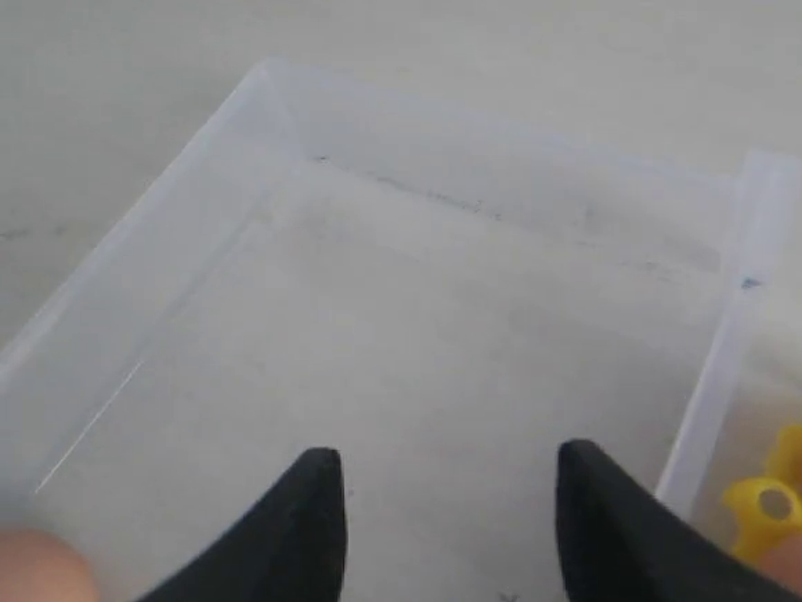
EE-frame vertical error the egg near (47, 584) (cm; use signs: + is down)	10.4
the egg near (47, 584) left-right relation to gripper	left
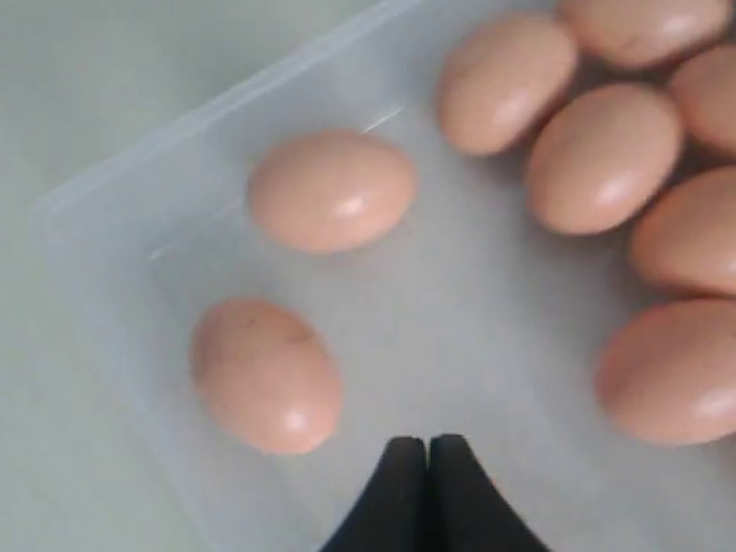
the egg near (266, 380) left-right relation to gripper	left
